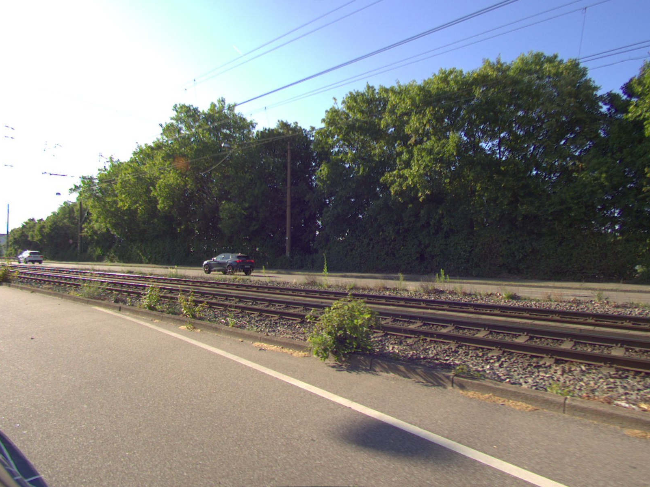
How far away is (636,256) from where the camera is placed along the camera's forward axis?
2167cm

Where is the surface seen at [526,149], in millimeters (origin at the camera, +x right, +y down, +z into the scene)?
(13537, -6155, 27389)

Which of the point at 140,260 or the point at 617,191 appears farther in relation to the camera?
the point at 140,260

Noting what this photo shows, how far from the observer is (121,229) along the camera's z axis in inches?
2210

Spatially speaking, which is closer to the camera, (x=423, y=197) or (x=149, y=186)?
(x=423, y=197)

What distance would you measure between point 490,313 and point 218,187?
36.6m

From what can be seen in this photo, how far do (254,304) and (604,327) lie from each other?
27.0ft

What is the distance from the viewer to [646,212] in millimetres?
20961

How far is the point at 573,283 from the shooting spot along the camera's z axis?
71.9ft

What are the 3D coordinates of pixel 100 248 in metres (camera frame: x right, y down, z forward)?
(-35.27, 0.73, 63.33)

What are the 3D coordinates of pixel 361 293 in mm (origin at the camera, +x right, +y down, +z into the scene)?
(1277, 1702, 14182)

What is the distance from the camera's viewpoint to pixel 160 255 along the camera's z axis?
168 feet

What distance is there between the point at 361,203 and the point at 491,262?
11.5 meters

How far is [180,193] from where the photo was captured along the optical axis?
43290 millimetres

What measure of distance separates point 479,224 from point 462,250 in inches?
232

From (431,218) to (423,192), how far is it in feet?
8.06

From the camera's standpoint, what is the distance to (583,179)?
77.9 feet

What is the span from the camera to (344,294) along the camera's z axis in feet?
44.2

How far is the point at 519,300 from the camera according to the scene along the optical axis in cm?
1156

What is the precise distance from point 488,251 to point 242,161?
25412 mm

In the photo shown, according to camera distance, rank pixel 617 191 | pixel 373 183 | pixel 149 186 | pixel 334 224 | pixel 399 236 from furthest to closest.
pixel 149 186 > pixel 373 183 > pixel 334 224 > pixel 399 236 > pixel 617 191

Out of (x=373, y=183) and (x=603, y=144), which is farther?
(x=373, y=183)

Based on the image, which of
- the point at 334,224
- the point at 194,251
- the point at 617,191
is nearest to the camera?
the point at 617,191
